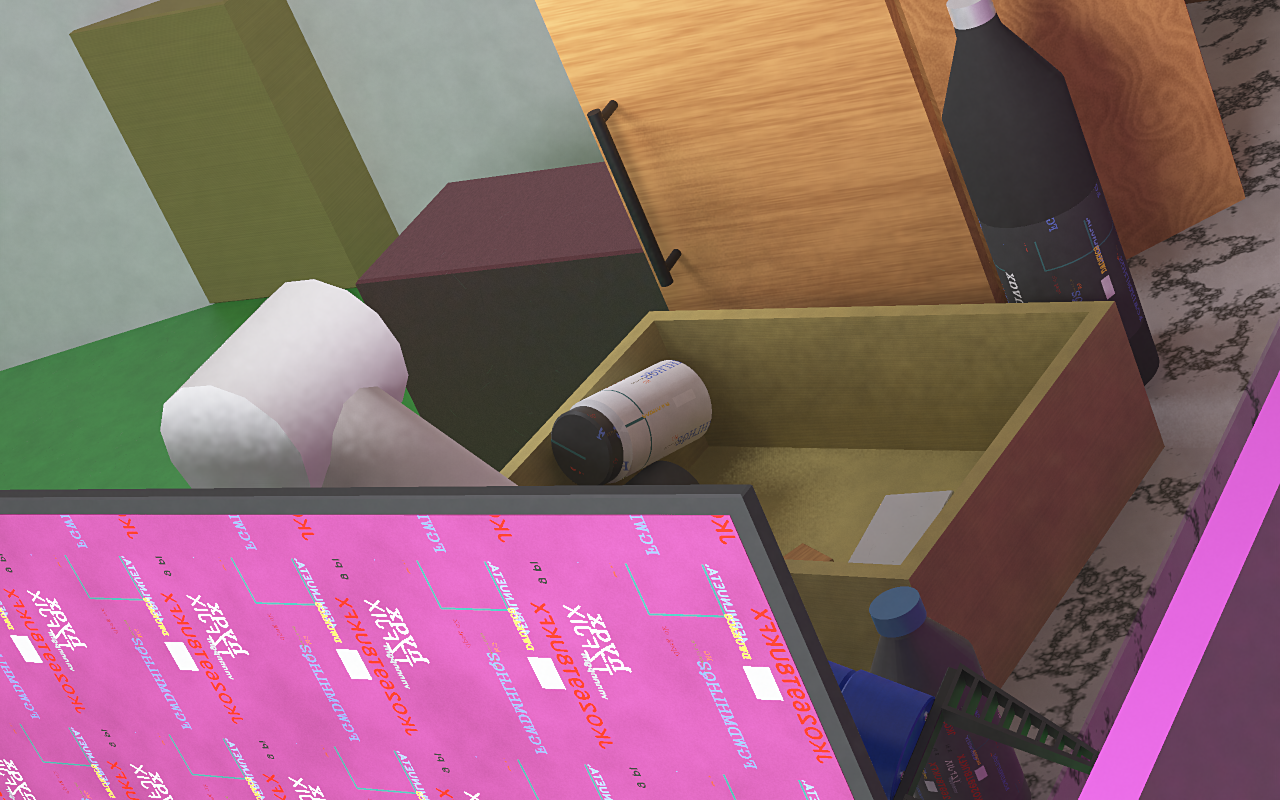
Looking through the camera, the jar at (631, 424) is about 1.92 m away.
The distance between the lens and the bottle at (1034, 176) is 1.84 m.
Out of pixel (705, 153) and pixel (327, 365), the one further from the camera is pixel (705, 153).
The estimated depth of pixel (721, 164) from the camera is 2.10 m.
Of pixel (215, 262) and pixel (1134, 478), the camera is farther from pixel (215, 262).
